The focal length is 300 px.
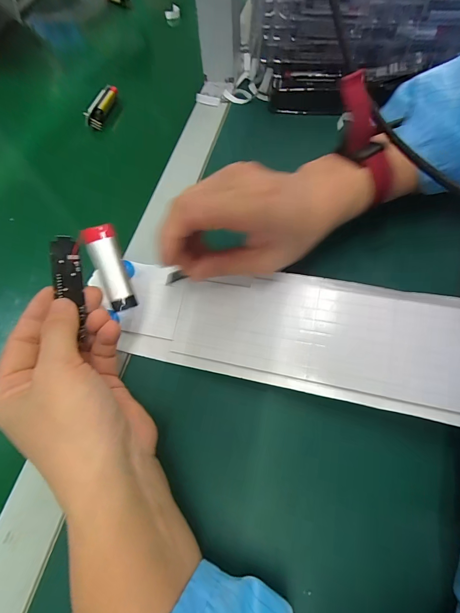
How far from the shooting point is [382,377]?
189 millimetres

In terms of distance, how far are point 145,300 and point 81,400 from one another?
4.22 inches

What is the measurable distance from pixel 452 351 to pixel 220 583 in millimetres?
181

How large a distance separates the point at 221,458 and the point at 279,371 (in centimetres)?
7.2

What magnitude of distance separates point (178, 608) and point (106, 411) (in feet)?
0.282

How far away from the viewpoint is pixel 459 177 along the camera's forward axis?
0.218m

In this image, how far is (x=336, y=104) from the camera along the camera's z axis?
0.331 m

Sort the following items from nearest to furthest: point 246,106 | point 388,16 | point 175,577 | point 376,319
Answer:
point 175,577 → point 376,319 → point 388,16 → point 246,106

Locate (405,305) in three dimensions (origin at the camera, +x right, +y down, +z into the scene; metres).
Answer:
(0.117, -0.001, 0.198)

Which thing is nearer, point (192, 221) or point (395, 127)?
point (192, 221)

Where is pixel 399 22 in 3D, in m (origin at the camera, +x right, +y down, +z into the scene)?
(0.166, -0.278, 0.289)

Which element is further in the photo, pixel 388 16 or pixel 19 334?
pixel 388 16

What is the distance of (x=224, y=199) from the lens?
15.7 centimetres

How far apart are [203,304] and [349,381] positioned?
11.3cm

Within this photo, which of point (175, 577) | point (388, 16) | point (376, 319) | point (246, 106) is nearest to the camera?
point (175, 577)

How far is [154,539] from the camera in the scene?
0.429ft

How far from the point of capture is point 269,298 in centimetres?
21.4

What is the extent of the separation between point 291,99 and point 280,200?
9.68 inches

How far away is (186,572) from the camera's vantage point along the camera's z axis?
0.136 metres

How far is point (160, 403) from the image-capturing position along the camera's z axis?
21.0 cm

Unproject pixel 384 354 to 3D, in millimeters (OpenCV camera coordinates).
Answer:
(100, 31, 191)

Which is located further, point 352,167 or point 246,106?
point 246,106

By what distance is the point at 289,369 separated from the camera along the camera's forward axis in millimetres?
200
